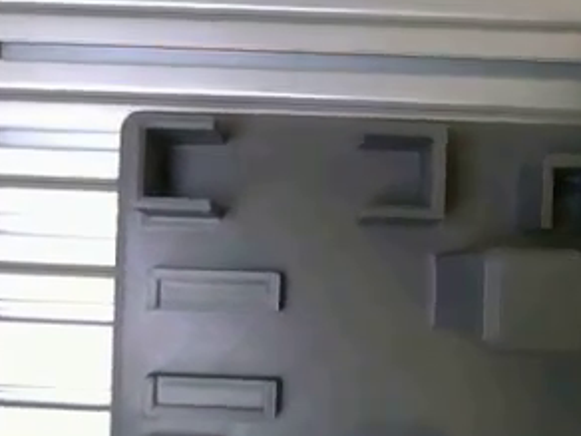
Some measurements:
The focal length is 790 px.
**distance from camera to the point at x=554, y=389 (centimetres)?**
Around 35 centimetres.

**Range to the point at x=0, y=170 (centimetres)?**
Somewhere near 37 centimetres.

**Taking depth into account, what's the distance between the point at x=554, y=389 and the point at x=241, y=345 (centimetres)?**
Estimated: 14 centimetres.

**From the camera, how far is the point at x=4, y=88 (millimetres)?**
It's about 371 millimetres away.

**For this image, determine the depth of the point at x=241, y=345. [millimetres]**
347 millimetres or so.

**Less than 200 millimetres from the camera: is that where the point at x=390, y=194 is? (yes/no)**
No

